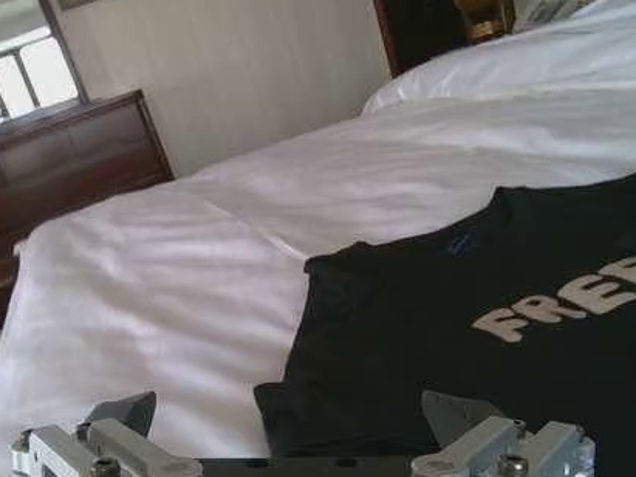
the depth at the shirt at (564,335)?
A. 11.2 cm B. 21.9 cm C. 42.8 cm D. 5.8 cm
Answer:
C. 42.8 cm
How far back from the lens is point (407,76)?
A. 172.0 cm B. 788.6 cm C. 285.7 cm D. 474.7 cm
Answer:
A. 172.0 cm
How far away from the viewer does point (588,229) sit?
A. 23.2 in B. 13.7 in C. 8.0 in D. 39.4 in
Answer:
A. 23.2 in
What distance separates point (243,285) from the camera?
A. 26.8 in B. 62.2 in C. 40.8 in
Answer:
A. 26.8 in
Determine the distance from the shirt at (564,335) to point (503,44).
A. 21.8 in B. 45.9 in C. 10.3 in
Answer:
B. 45.9 in
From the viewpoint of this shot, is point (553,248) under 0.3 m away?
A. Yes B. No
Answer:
B. No
